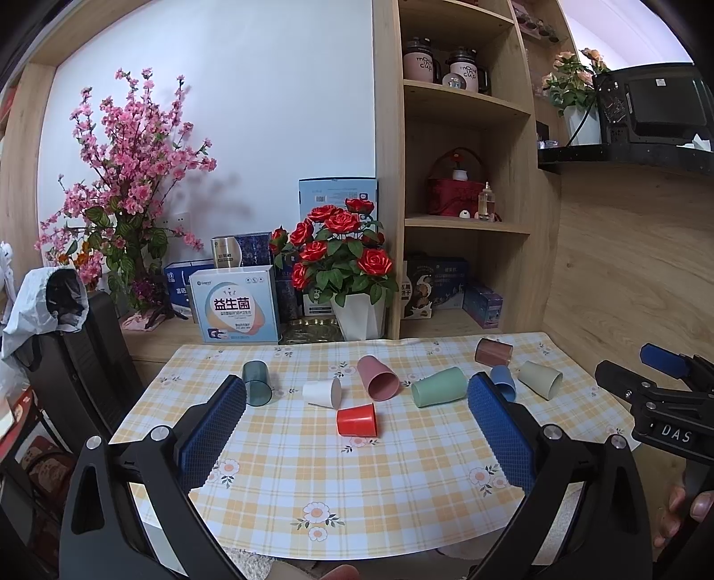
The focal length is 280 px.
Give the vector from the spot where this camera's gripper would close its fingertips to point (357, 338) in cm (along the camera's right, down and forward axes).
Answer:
(0.7, 8.6, 65.6)

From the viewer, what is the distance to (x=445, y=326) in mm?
924

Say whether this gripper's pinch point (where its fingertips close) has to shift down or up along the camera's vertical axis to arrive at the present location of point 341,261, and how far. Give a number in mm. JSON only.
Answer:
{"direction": "up", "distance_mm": 117}

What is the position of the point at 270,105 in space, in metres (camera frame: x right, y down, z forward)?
(-0.320, -0.719, 0.817)

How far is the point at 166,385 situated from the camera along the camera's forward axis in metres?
0.55

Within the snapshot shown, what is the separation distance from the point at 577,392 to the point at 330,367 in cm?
64.9

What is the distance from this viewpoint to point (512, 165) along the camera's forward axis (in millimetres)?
706

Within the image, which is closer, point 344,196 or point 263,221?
point 344,196

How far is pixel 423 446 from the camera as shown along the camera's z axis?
0.43 meters

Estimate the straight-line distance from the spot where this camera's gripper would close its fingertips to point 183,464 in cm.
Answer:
9.0

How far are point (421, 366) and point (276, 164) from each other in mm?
843

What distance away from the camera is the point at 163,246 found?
0.93m

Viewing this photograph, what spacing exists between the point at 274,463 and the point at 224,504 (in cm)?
11.9

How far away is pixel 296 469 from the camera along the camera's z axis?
380 mm

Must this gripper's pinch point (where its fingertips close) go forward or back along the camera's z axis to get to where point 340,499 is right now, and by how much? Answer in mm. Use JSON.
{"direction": "forward", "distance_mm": 198}

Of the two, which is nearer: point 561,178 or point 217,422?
point 217,422

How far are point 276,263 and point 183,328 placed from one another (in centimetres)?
53.1

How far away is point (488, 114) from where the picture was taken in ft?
2.13

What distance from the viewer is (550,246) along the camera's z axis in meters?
0.70

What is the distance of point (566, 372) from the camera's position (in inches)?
22.52

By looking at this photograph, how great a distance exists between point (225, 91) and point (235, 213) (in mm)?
529

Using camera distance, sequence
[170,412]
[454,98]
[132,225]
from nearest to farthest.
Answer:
[170,412] → [454,98] → [132,225]

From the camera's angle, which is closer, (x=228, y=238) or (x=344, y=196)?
(x=228, y=238)

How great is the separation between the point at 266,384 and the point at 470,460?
41.4 centimetres

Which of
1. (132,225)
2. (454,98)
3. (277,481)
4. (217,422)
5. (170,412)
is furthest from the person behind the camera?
(132,225)

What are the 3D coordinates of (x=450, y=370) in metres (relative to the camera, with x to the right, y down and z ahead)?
(0.197, 0.153, 0.535)

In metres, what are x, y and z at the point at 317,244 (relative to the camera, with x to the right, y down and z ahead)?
(-0.087, -0.119, 0.616)
